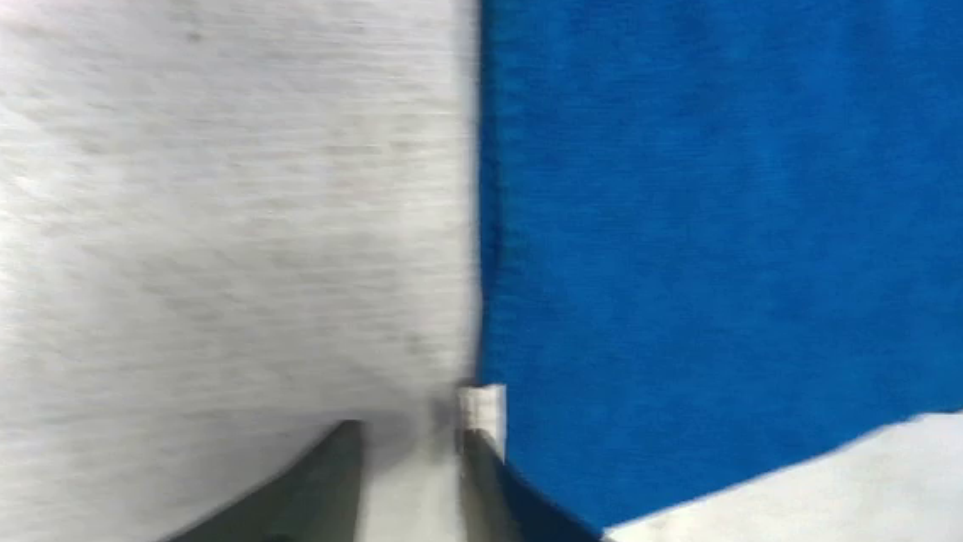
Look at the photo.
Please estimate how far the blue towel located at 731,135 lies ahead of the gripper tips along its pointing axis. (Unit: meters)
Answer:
0.057 m
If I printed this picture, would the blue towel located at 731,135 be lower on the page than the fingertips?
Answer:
no
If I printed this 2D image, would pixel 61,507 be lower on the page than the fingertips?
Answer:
yes
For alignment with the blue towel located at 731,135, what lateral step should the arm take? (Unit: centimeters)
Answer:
7.3 cm to the right
